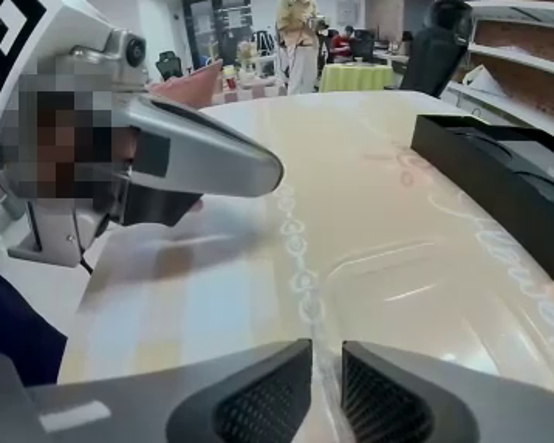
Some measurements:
Which is the closer of the two, the surface at (265, 31) or the surface at (198, 51)?
=> The surface at (265, 31).
Which is closer to the camera if you compare the surface at (302, 316) and the surface at (344, 230)?
=> The surface at (302, 316).
the camera and the surface at (285, 237) less than 100 millimeters apart?
=> Nope.
In terms of depth, which comes first from the camera: the surface at (143, 287) or the surface at (499, 110)?
=> The surface at (143, 287).
How much distance lies between the surface at (265, 31) and the surface at (344, 230), point to point?
=> 4075 millimeters.
